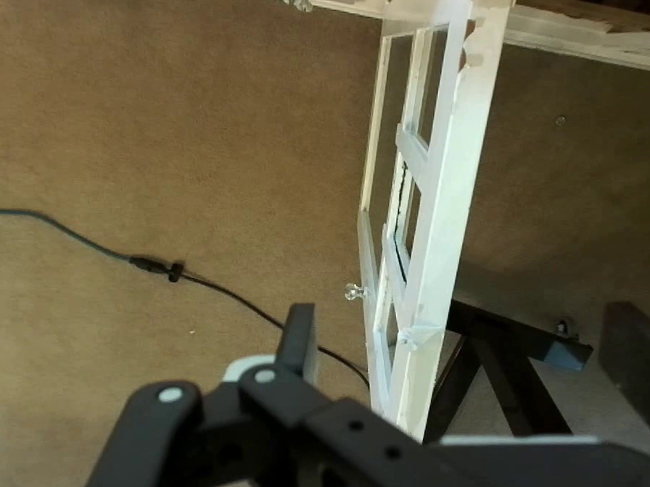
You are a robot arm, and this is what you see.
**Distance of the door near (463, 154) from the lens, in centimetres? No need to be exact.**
36

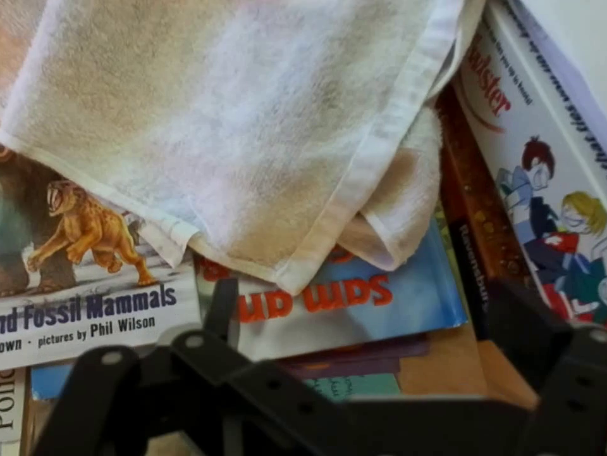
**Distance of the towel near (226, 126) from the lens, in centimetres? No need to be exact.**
21

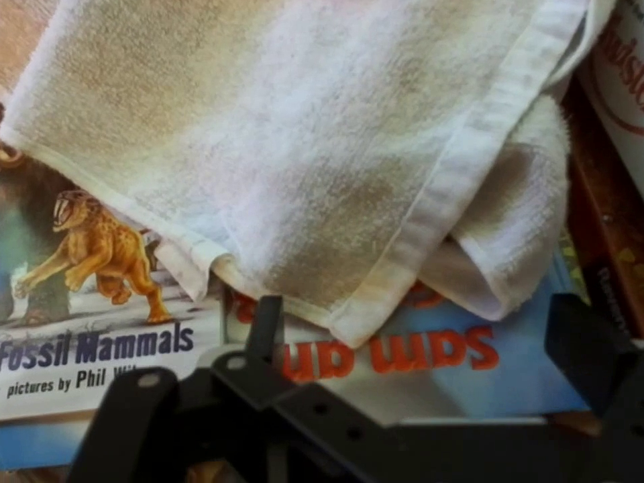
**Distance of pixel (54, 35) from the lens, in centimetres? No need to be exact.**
18

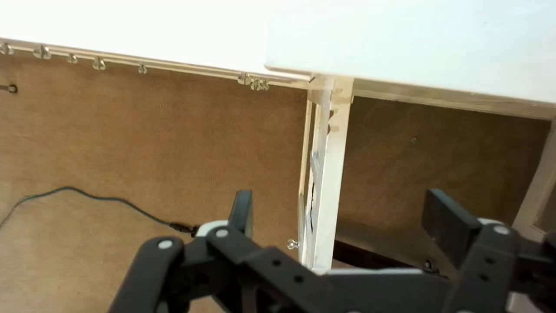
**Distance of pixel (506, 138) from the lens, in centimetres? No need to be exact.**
131

